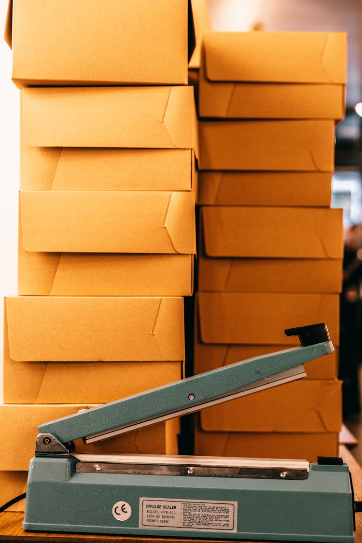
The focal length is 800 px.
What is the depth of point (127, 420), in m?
1.104
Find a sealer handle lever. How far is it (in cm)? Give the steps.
Position in the image: (310, 334)
Edge pixels: (284, 332), (328, 334)
Size in pixels = √((328 − 284)² + (334 − 332)²) = 44 px
Physical size ≈ 6.2 cm
Distance = focal length × physical size / size in pixels = 800 × 6.2 / 44 = 112.7 cm
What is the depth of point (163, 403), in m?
1.098
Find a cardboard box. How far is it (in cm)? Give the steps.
Position in the image: (95, 328)
Edge pixels: (5, 328), (183, 328)
Size in pixels = 183 − 5 = 178 px
Physical size ≈ 26.9 cm
Distance = focal length × physical size / size in pixels = 800 × 26.9 / 178 = 120.9 cm
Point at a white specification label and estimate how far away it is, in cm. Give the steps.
Position in the image: (187, 514)
Edge pixels: (140, 512), (236, 516)
Size in pixels = √((236 − 140)² + (516 − 512)²) = 96 px
Physical size ≈ 12.9 cm
Distance = focal length × physical size / size in pixels = 800 × 12.9 / 96 = 107.5 cm
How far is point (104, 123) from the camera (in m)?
1.213
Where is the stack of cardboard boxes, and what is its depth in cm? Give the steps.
Position in the image: (269, 233)
Edge pixels: (269, 34), (269, 455)
Size in pixels = 455 − 34 = 421 px
Physical size ≈ 74.2 cm
Distance = focal length × physical size / size in pixels = 800 × 74.2 / 421 = 141.0 cm
